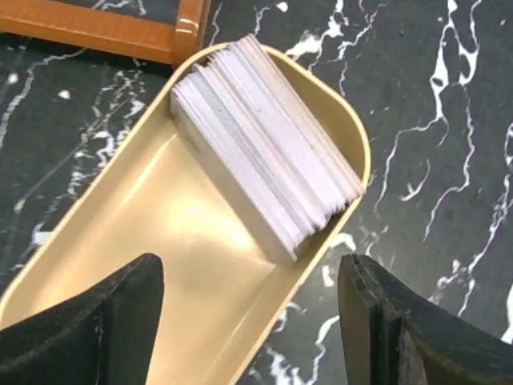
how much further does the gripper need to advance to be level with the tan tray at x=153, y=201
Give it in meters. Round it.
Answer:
~0.09 m
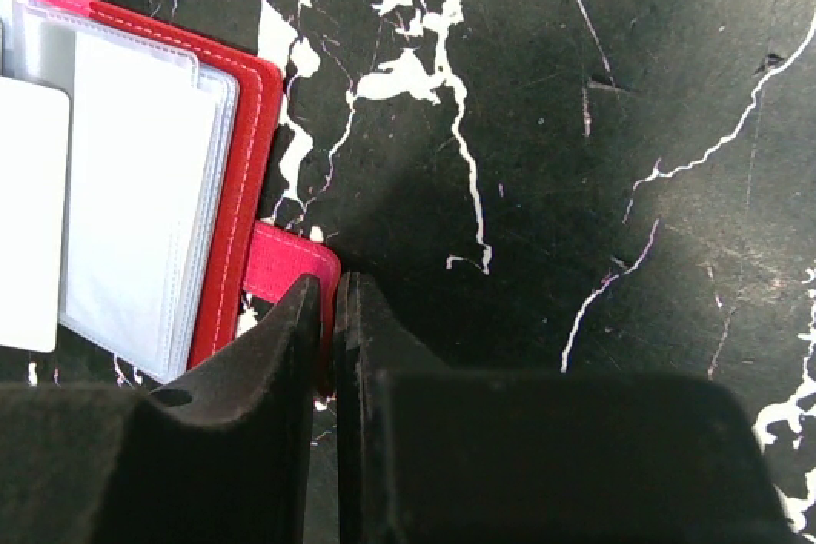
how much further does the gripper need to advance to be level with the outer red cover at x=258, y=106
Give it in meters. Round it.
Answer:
~0.03 m
